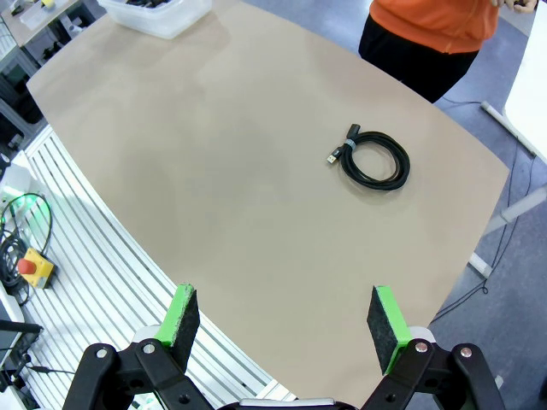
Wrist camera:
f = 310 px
1. How far away does the bin at <159, 13> sit from the point where this was shot?
570 mm
2. Where along the depth axis is the surface at <105, 61>, counting from the camera?
677 mm
3. Check whether the surface at <175, 225> lies at a greater depth than the surface at <544, 205>. Answer yes or no.
no
4. Check the photo: how much farther is the surface at <534, 283> than the surface at <333, 274>?
761 mm
5. How far is the surface at <482, 112> from the surface at <534, 283>?
1081 mm
